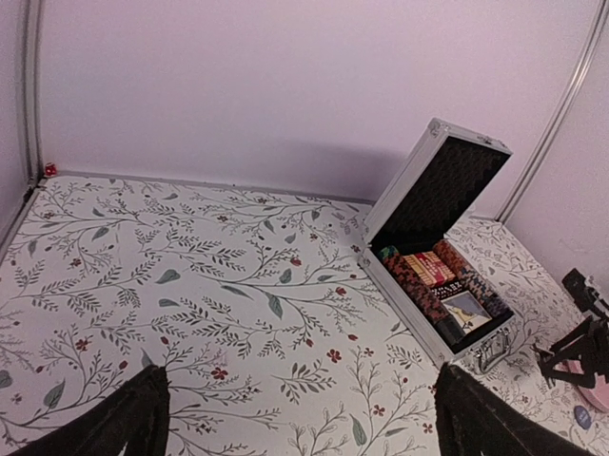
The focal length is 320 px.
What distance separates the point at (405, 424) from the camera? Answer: 0.284 m
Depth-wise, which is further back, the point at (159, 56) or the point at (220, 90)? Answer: the point at (220, 90)
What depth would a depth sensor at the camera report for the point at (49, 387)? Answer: 0.201 m
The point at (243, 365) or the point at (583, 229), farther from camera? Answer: the point at (583, 229)
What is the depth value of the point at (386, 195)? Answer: 0.432 m
